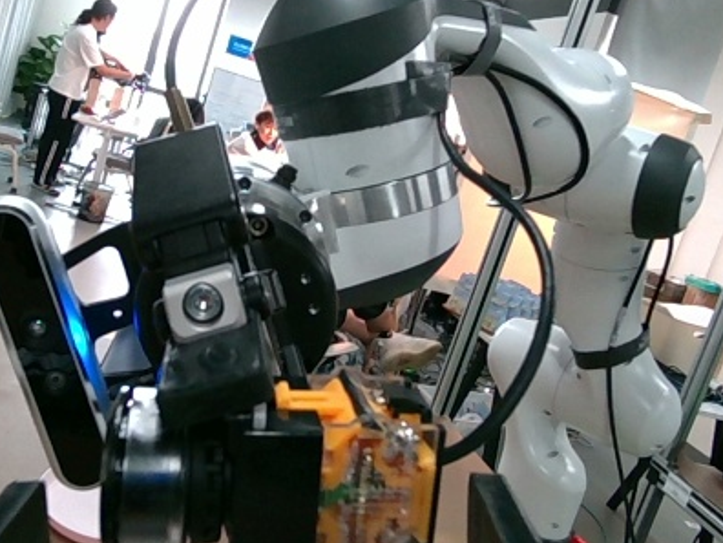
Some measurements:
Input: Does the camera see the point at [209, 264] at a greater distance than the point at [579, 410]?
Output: No.
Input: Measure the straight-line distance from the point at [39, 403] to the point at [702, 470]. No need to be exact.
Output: They're about 81 inches apart.
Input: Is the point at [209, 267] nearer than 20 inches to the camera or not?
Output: Yes.
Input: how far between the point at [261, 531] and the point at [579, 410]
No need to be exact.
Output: 29 inches
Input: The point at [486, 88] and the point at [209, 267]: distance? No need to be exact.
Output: I get 17 inches.
